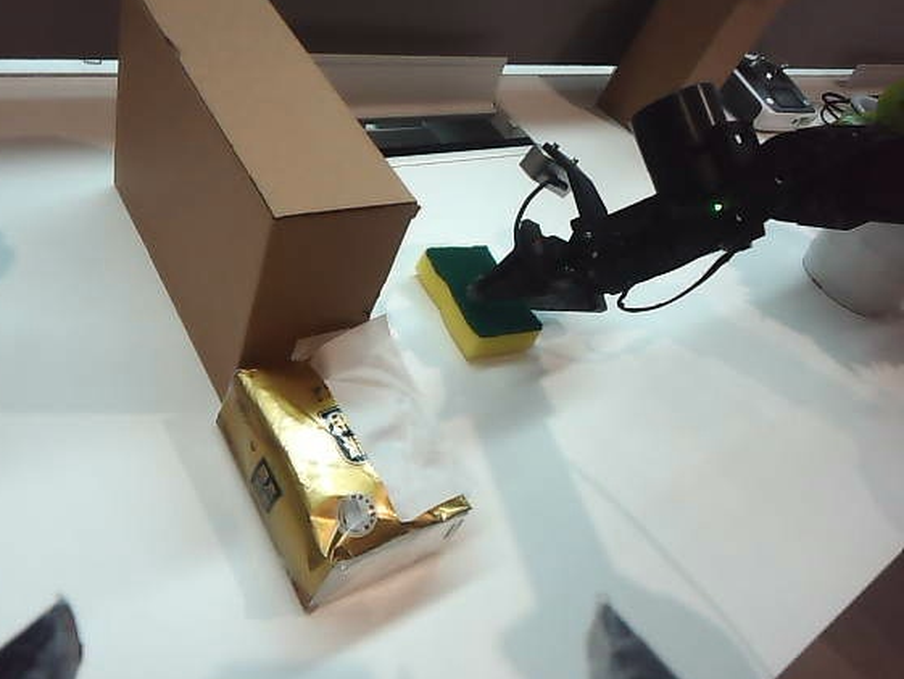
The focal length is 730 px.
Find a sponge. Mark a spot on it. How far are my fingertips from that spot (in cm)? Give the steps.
Where the fingertips would meet: at (330, 630), depth ≈ 9.5 cm
Sponge: at (487, 328), depth ≈ 59.1 cm
Forward = object depth - fingertip depth = 59.1 - 9.5 = 49.6 cm
Right of the fingertips ≈ 7.8 cm
Down from the fingertips ≈ -4.5 cm
Total distance = √(forward² + right² + down²) = √(49.6² + 7.8² + (-4.5)²) = 50.4 cm
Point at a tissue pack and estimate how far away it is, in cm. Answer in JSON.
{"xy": [340, 536], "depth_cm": 39.1}
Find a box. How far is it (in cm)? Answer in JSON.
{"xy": [271, 213], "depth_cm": 36.6}
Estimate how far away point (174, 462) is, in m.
0.45
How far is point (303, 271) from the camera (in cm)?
40.7
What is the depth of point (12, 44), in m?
0.61
